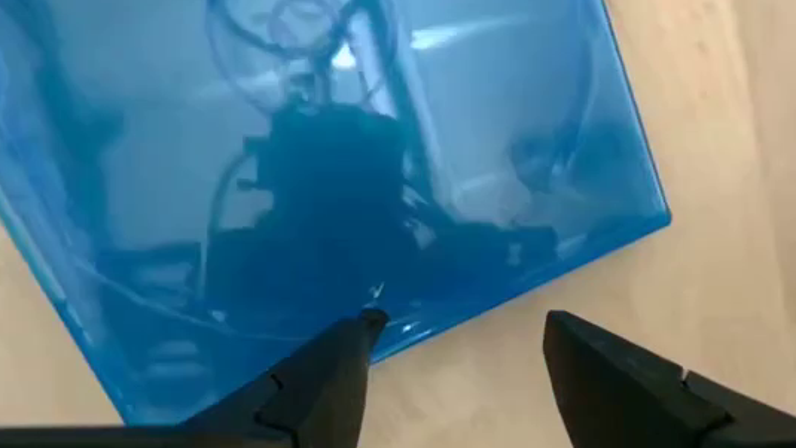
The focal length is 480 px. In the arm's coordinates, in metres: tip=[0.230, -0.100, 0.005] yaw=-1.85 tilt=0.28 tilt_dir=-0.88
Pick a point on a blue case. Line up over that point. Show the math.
Blue case: at (275, 152)
Going straight down, the gripper lands at: (446, 315)
Gap right in the picture ~ -0.039 m
Gap up in the picture ~ 0.040 m
Picture right, in the arm's axes = (cos(yaw), sin(yaw)) = (cos(-1.85), sin(-1.85)) = (-0.276, -0.961)
Picture up, in the arm's axes = (-sin(yaw), cos(yaw)) = (0.961, -0.276)
Move = gap right * picture right + gap up * picture up = -0.039 * (-0.276, -0.961) + 0.040 * (0.961, -0.276) = (0.049, 0.026) m
Target = tip + move = (0.230, -0.100) + (0.049, 0.026) = (0.279, -0.074) m
Distance to move = sqrt(0.049**2 + 0.026**2) = 0.055 m
Lined up to begin with (within 0.02 m)? 0.055 >= 0.02, so no
